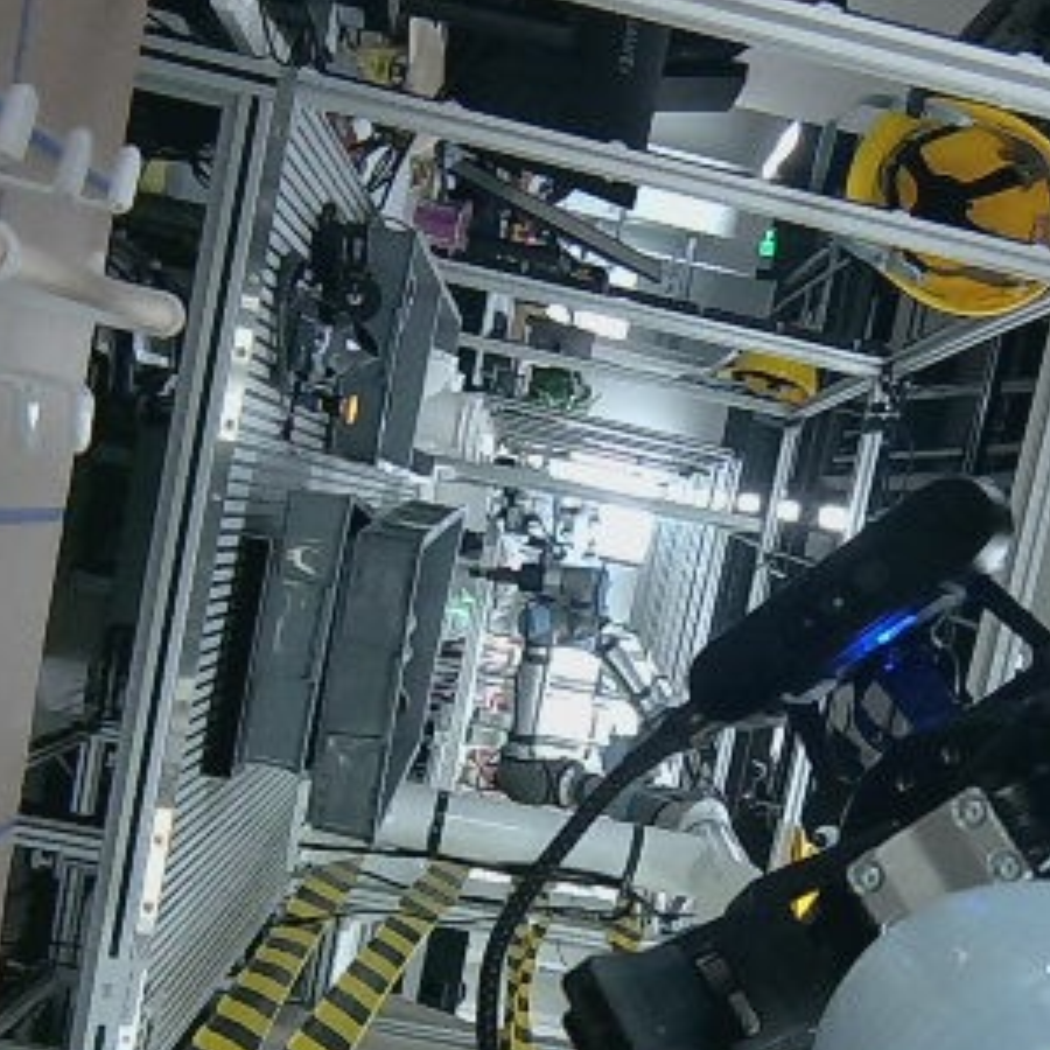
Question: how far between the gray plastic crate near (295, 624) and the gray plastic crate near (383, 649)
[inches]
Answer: 4.5

